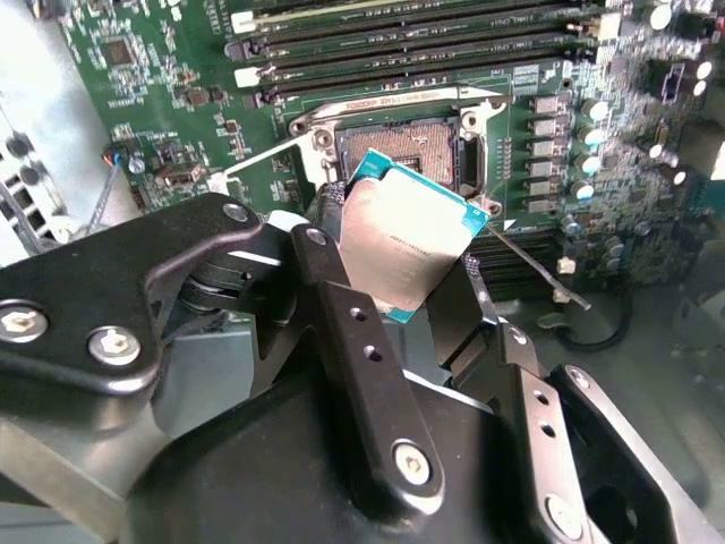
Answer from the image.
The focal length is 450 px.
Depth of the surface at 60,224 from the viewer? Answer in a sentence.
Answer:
Along the camera's viewing axis, the surface at 60,224 is 265 mm out.
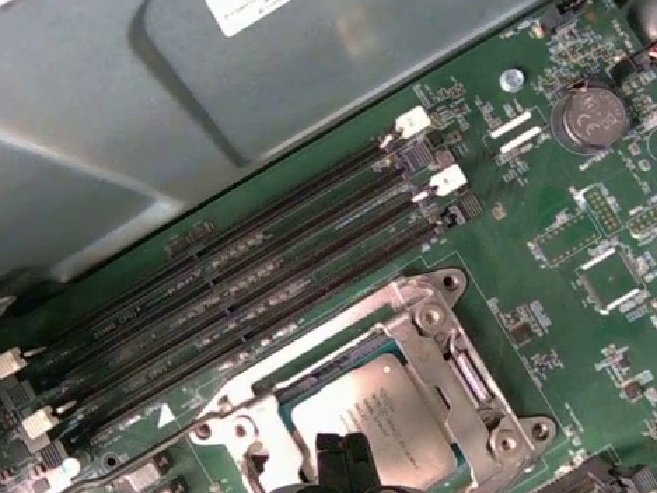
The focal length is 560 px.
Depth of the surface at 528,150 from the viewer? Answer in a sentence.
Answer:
Along the camera's viewing axis, the surface at 528,150 is 185 mm out.
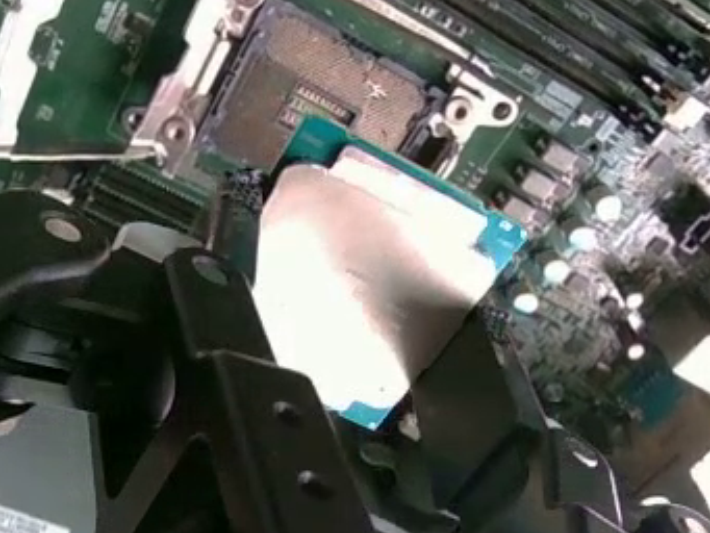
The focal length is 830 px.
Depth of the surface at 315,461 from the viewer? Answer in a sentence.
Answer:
Along the camera's viewing axis, the surface at 315,461 is 81 mm out.
